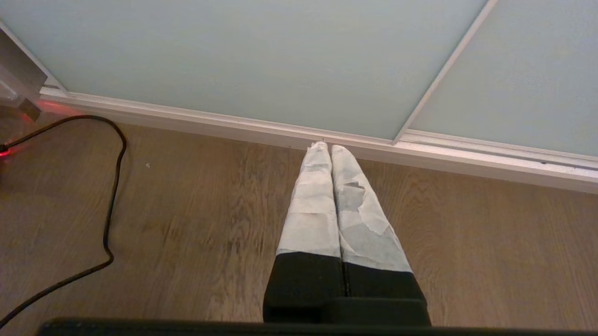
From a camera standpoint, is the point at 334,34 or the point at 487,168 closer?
the point at 334,34

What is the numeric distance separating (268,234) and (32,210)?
0.546m

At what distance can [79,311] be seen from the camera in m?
0.601

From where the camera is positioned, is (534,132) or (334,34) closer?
(334,34)

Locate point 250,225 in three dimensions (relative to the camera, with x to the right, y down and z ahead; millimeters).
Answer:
(-120, 134, 716)

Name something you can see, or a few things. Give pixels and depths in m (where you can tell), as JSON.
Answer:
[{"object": "bottom rail", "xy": [261, 128], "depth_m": 0.764}, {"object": "black cable", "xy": [113, 194]}, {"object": "floor", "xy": [196, 224], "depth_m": 0.706}]

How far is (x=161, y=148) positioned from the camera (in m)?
0.783

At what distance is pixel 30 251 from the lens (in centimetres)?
65.2

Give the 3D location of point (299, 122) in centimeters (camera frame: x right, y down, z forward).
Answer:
(-0.2, -11.8, 74.6)

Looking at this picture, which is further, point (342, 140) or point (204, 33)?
point (342, 140)

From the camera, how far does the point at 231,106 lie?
720 mm

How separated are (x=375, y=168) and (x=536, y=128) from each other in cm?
36.9

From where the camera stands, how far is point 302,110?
700 mm

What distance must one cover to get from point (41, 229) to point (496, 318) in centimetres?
105.7

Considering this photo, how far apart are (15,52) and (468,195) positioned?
1.159m

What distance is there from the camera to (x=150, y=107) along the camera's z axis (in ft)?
2.476

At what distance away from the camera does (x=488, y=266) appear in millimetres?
739

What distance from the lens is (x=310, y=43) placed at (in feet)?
1.734
